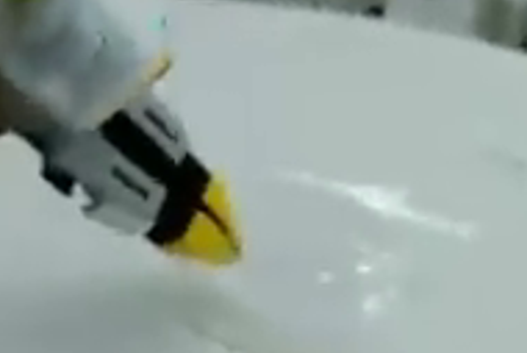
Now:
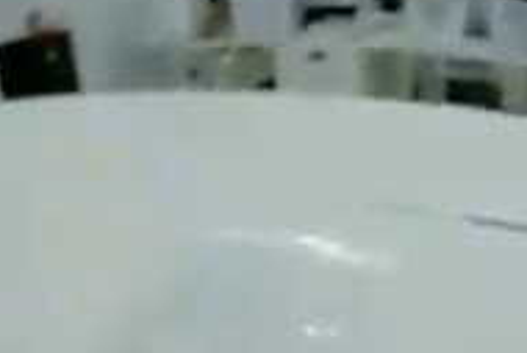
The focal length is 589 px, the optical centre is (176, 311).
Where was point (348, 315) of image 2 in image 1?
[427, 258]
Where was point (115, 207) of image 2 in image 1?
[203, 112]
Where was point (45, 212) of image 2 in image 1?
hidden
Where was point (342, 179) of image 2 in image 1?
[439, 118]
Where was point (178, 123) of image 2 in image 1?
[279, 38]
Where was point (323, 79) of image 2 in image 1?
[432, 14]
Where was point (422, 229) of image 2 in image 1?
[515, 183]
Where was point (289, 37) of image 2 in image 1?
out of view
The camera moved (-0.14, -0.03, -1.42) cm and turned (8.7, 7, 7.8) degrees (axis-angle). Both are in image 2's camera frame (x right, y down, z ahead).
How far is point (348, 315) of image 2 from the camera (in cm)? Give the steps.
In image 1: (427, 258)
Lens distortion: too large to triangulate
Estimated depth: about 42.5 cm
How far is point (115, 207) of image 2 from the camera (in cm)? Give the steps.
In image 1: (203, 112)
Lens distortion: too large to triangulate
Estimated depth: about 66.5 cm
